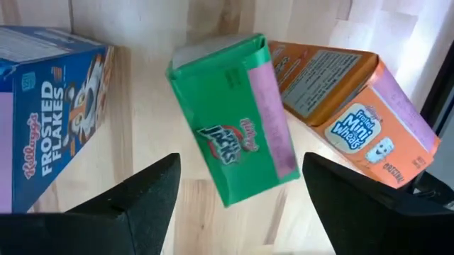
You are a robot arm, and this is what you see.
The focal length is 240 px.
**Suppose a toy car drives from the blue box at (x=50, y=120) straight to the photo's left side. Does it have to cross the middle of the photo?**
no

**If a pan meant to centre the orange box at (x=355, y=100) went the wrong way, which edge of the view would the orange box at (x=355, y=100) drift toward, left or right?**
right

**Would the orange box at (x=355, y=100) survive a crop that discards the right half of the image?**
no

